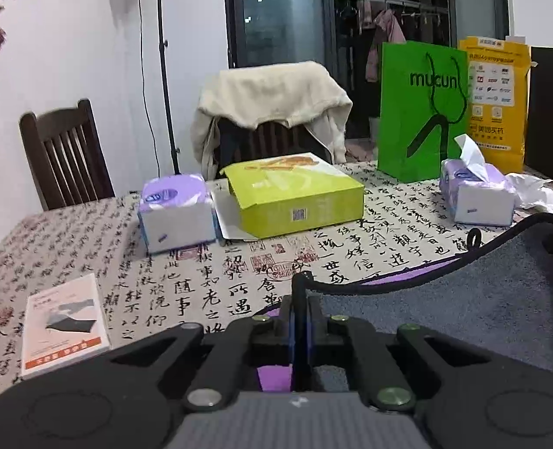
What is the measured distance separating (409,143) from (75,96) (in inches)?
41.29

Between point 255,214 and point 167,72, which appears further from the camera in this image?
point 167,72

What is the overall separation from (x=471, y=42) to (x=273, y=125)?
0.936m

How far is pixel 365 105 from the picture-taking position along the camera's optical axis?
3227 millimetres

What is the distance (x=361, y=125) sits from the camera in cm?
334.7

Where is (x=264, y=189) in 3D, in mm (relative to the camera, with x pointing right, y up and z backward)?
(-16, 47, -445)

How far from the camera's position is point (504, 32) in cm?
192.4

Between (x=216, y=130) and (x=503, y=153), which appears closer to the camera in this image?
(x=503, y=153)

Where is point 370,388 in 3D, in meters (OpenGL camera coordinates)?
(0.019, -0.034, -0.059)

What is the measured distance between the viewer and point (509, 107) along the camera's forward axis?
0.538m

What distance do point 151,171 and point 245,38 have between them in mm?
1001

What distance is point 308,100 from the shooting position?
4.345 ft

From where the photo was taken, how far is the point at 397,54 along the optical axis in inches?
20.13

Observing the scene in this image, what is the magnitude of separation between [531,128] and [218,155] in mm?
1171

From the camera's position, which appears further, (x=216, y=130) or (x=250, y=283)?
(x=216, y=130)

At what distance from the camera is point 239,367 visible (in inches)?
2.83

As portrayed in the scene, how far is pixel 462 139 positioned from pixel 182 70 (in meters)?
1.586

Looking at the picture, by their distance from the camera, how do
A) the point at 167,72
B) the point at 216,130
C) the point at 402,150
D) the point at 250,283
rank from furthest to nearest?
the point at 167,72 > the point at 216,130 > the point at 402,150 > the point at 250,283

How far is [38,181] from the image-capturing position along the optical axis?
66.5 cm

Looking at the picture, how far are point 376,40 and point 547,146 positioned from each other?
8.647 feet

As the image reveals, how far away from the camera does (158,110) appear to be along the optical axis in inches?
61.32

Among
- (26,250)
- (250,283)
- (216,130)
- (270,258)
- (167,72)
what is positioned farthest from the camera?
(167,72)

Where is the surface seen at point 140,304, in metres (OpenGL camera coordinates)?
(-0.148, -0.085, -0.321)
